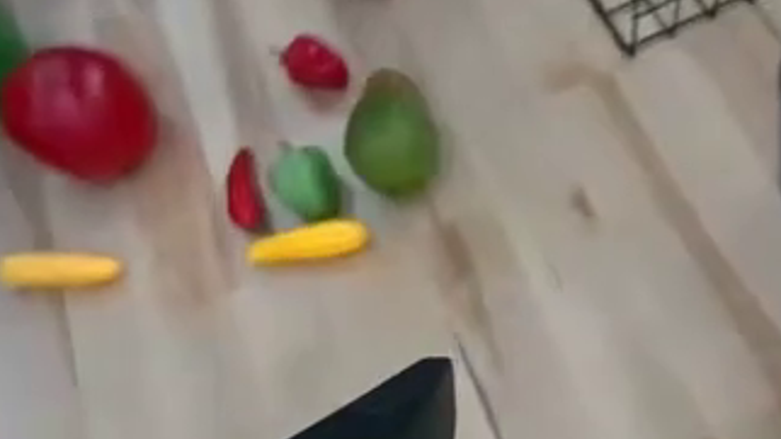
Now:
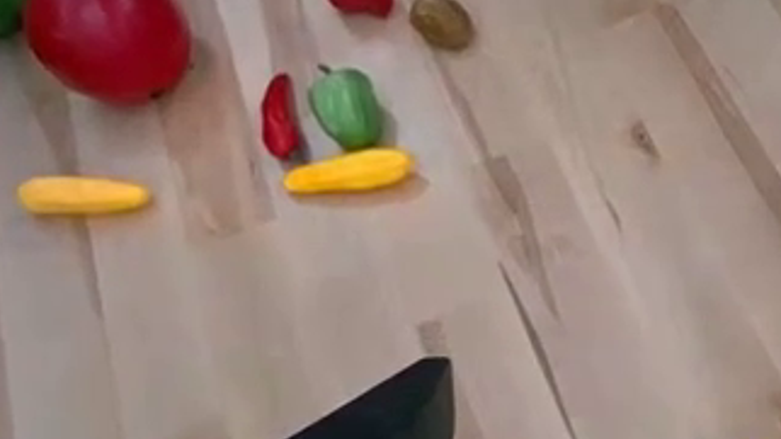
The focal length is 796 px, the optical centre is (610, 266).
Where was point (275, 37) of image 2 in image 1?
[238, 112]
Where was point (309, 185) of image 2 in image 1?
[272, 255]
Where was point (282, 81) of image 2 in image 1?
[246, 155]
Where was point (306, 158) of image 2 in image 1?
[269, 230]
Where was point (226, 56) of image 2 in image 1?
[192, 130]
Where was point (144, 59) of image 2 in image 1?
[113, 140]
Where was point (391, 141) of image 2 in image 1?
[349, 212]
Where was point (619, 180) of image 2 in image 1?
[561, 244]
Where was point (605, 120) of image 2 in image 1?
[547, 186]
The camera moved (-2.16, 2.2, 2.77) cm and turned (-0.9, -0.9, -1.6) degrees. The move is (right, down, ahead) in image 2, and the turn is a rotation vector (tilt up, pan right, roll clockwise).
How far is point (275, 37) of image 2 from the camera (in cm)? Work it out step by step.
Same point in image 1: (238, 112)
Lens distortion: small
Without the rotation = (238, 112) rotated by (0.9, 0.9, 1.6) degrees = (257, 90)
Disparity in y = 90 - 37 = 53 px
Pixels from centre = 90 - 266 = -176 px
Depth = (focal length * move down - pixels from centre * move ahead) / disparity = (796 * 2.2 - (-176) * 2.77) / 53 = (1751.2 - (-487.52)) / 53 = 2238.72 / 53 = 42.2 cm
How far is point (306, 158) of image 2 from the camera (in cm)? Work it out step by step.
Same point in image 1: (269, 230)
Lens distortion: small
Without the rotation = (269, 230) rotated by (0.9, 0.9, 1.6) degrees = (285, 208)
Disparity in y = 208 - 158 = 50 px
Pixels from centre = 208 - 266 = -58 px
Depth = (focal length * move down - pixels from centre * move ahead) / disparity = (796 * 2.2 - (-58) * 2.77) / 50 = (1751.2 - (-160.66)) / 50 = 1911.86 / 50 = 38.2 cm
